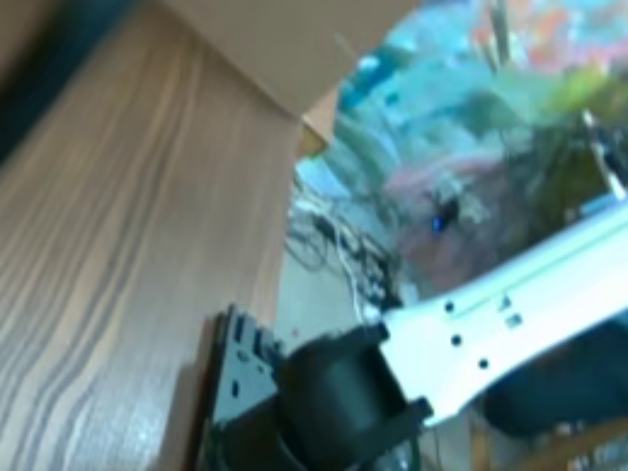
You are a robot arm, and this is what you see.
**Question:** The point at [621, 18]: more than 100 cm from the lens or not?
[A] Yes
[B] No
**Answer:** A

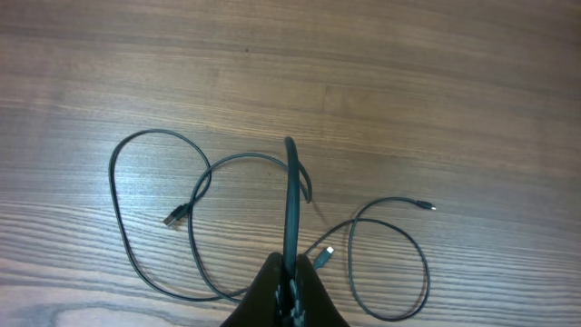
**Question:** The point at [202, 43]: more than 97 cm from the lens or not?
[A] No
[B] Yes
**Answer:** A

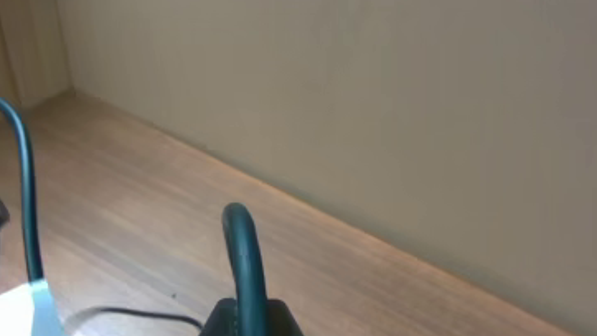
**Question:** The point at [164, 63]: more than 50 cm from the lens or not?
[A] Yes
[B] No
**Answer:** A

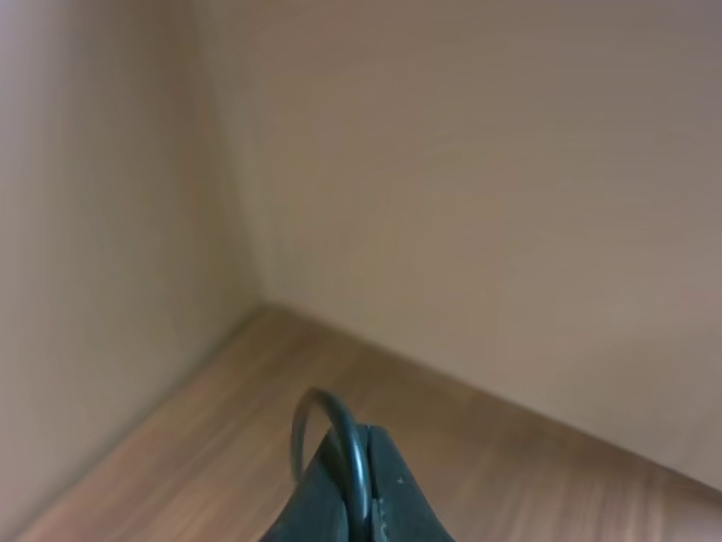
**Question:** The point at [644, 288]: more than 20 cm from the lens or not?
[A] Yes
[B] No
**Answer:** A

